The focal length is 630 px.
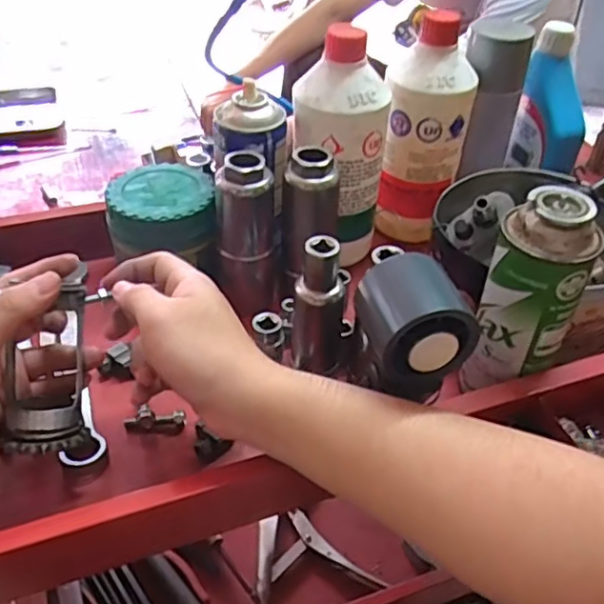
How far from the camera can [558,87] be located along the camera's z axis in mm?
652

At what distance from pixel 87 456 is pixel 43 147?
171.0cm

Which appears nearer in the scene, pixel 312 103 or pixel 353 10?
pixel 312 103

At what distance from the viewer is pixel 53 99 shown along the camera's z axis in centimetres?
213.2

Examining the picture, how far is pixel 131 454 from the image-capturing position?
0.470 metres

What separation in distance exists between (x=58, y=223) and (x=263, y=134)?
0.264 metres

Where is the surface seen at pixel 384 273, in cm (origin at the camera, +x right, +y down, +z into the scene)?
(5.1, -1.7, 39.1)

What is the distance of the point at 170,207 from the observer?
21.69 inches

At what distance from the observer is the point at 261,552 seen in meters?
0.708

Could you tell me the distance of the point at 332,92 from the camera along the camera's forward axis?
531 mm

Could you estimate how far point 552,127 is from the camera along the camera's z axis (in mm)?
654

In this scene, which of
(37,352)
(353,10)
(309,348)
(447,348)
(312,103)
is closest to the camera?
(447,348)

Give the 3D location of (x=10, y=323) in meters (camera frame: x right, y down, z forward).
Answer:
(-0.172, 0.013, 0.371)

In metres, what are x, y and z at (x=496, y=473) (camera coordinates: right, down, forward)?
(0.102, 0.090, 0.330)

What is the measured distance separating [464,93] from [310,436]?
0.384 m

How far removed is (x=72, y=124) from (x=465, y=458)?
6.507ft

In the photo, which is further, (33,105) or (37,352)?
(33,105)

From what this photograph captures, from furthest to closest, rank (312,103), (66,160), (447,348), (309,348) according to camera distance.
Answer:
(66,160) > (312,103) > (309,348) > (447,348)

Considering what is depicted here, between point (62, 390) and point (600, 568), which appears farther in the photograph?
point (62, 390)

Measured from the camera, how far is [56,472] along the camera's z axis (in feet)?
1.464

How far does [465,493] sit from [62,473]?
28.4 centimetres

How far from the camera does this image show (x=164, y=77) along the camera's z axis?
237.7 centimetres

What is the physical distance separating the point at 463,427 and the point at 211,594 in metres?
0.464
